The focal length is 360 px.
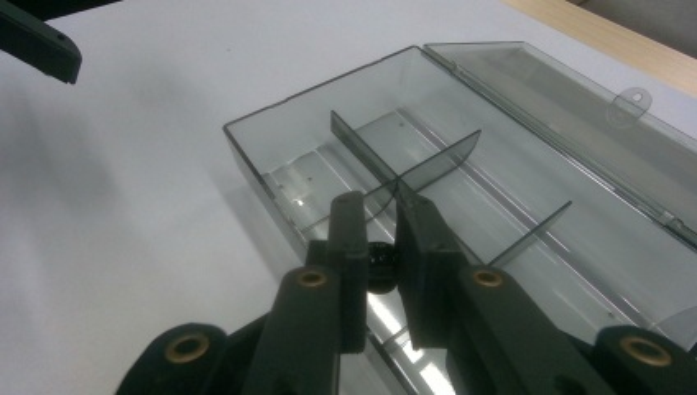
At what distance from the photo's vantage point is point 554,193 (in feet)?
0.68

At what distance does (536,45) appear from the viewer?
0.965ft

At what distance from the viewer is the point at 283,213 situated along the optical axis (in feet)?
0.47

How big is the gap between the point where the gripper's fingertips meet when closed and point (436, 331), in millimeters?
43

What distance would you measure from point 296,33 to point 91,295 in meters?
0.24

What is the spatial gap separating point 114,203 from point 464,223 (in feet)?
0.64

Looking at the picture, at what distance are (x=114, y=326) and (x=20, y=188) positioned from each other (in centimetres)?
11.5

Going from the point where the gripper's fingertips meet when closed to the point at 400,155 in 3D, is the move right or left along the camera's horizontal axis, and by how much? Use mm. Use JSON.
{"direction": "right", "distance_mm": 23}

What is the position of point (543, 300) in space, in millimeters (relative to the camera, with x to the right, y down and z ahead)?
(93, 49, 168)

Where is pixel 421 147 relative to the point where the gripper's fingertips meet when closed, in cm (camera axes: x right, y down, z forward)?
(3.7, -3.8, 11.1)

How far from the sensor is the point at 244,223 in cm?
19.5

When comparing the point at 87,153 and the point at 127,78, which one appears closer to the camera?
the point at 87,153

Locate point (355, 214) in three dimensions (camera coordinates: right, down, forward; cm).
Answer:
(0.2, 0.5, 9.3)

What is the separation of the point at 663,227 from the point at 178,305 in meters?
0.21

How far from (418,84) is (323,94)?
0.08 m

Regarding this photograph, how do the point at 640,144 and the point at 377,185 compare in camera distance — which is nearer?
the point at 377,185

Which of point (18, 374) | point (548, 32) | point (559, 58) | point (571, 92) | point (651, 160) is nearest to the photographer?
point (18, 374)

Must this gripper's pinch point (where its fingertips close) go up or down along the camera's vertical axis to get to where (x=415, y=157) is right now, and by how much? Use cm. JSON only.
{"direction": "up", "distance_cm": 3.1}

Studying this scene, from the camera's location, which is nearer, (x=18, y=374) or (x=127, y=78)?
(x=18, y=374)

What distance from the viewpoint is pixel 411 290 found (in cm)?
7.9

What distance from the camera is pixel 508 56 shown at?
27.7cm

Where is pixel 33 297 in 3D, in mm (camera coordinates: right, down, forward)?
(-151, 48, 171)

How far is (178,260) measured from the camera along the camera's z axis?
182 millimetres

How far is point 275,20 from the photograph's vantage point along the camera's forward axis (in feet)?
1.03

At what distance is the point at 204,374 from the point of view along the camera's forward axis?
0.05 meters

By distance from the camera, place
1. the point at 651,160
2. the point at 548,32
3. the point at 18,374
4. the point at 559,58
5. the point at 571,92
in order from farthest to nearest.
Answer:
1. the point at 548,32
2. the point at 559,58
3. the point at 571,92
4. the point at 651,160
5. the point at 18,374

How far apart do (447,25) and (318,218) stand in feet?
0.73
